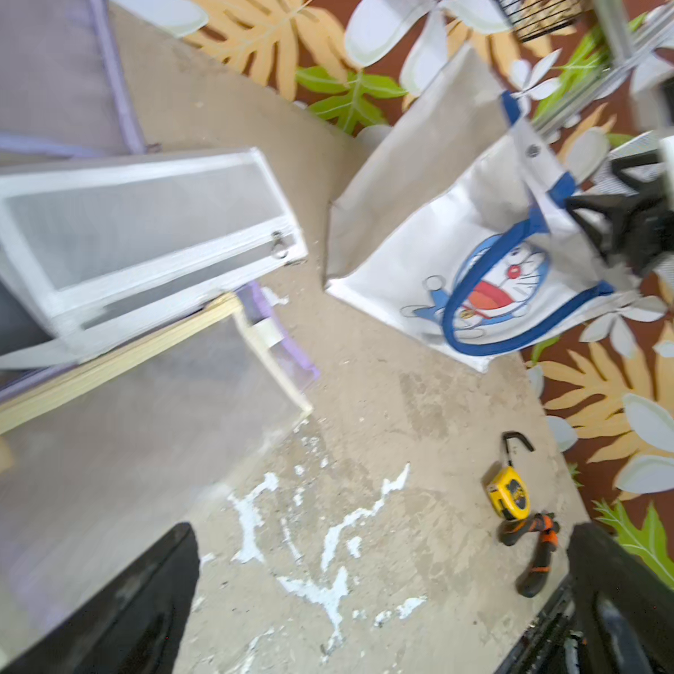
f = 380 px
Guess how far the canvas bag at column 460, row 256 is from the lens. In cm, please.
About 40.1 cm from the camera.
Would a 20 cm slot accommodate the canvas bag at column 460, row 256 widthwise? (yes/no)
No.
